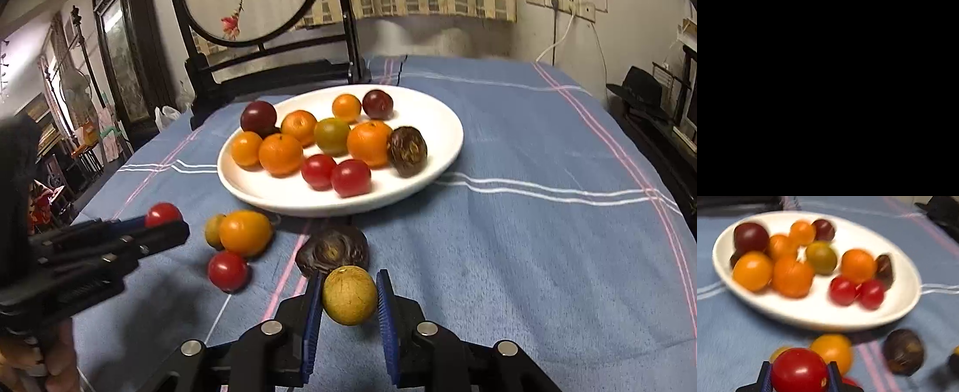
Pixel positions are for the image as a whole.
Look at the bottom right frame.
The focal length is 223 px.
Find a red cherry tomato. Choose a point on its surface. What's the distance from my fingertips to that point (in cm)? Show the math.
Where the fingertips would meet: at (798, 371), depth ≈ 13.1 cm
Red cherry tomato: at (799, 375), depth ≈ 10.2 cm
Ahead = object depth - fingertip depth = 10.2 - 13.1 = -2.9 cm
Right of the fingertips ≈ 0.1 cm
Down from the fingertips ≈ -0.6 cm
Straight-line distance = √(ahead² + right² + down²) = √((-2.9)² + 0.1² + (-0.6)²) = 3.0 cm
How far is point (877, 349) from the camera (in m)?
0.20
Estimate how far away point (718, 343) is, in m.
0.19
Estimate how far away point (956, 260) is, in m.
0.37
